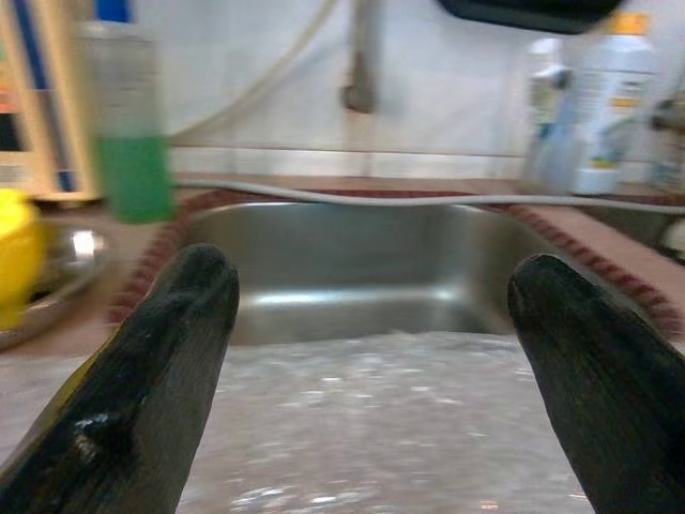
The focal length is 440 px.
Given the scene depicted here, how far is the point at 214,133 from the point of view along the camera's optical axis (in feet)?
1.829

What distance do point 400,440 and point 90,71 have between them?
1.218ft

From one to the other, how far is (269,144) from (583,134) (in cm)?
42.4

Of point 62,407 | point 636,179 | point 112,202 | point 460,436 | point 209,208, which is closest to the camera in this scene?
point 62,407

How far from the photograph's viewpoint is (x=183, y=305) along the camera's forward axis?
2.90 inches

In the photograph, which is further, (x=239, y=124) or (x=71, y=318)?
(x=239, y=124)

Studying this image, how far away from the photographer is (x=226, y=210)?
498mm

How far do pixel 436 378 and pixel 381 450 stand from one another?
49 millimetres

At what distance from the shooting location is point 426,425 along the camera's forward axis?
0.591ft

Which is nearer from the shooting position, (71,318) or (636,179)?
(71,318)

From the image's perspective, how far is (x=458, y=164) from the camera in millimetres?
631

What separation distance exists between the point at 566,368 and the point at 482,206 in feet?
1.632

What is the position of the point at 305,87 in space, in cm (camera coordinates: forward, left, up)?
(55.3, 5.0, 21.8)

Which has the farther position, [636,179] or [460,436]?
[636,179]

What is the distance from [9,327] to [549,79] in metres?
0.546

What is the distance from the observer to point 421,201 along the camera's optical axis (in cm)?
54.2

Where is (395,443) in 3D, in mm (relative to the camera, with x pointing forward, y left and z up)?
(172, -21, -76)

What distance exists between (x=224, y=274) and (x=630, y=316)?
0.076 m

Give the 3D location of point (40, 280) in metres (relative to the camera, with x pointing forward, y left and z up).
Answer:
(0.260, 0.185, -0.015)

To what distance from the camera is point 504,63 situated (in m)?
0.582

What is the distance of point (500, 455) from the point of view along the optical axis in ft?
0.556

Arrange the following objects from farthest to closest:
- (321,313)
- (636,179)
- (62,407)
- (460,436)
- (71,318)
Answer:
1. (636,179)
2. (321,313)
3. (71,318)
4. (460,436)
5. (62,407)

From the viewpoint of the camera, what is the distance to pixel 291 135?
0.576 m
